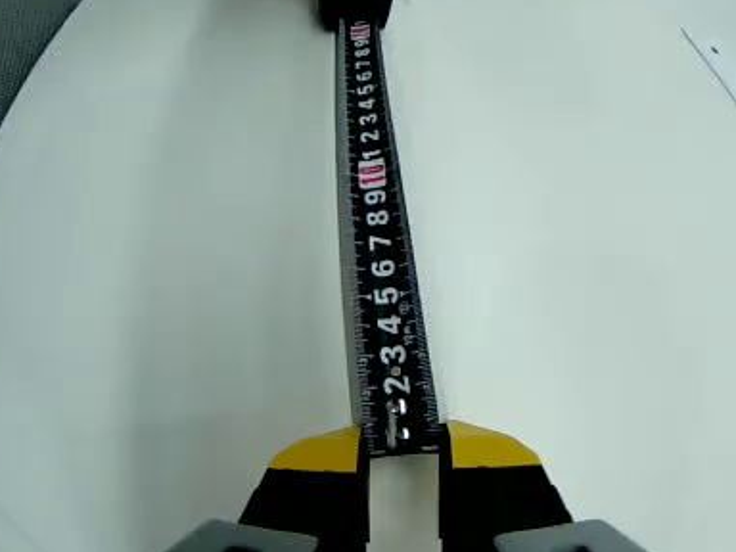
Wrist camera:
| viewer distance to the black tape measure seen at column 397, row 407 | 0.116 meters |
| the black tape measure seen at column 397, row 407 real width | 0.022 meters |
